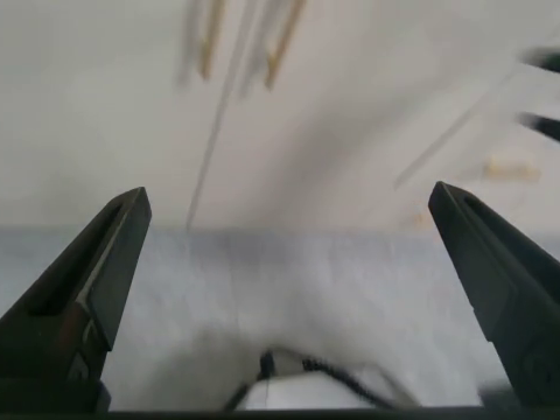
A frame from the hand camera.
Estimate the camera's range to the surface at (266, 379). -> The depth is 688 mm.
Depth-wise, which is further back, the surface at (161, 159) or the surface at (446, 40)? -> The surface at (161, 159) is the more distant one.
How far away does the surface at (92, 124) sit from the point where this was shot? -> The depth is 521 mm.
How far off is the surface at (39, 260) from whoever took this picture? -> Maybe 794 mm.
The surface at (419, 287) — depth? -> The camera is 1145 mm from the surface at (419, 287).
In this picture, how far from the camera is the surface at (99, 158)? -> Roughly 583 mm.
